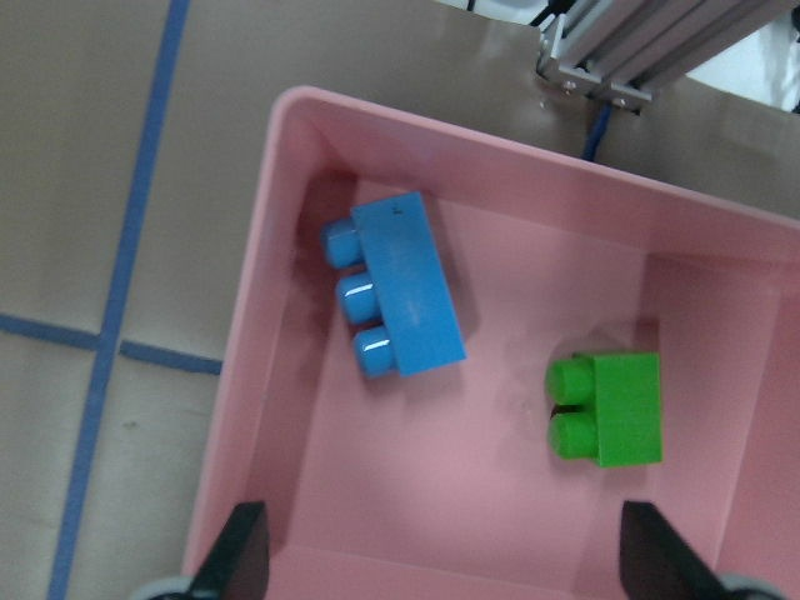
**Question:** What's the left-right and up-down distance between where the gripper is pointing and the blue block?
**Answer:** left by 13 mm and up by 47 mm

